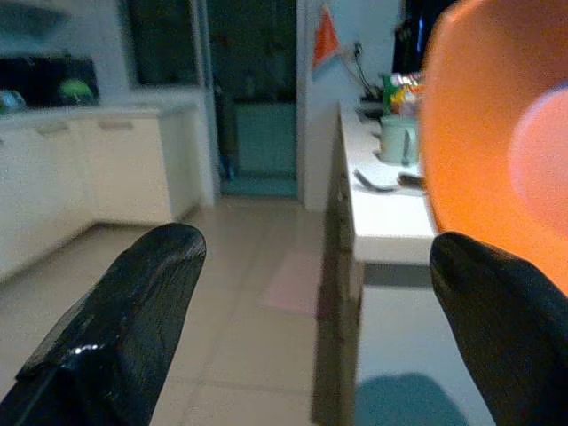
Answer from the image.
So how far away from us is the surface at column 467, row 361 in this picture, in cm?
~8.6 cm
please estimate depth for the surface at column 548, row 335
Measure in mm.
~61 mm
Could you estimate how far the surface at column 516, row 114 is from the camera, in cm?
~18.2 cm
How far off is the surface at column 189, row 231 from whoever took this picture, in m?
~0.092 m
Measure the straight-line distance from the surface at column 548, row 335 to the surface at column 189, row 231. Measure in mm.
~78 mm
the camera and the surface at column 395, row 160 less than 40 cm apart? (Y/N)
N
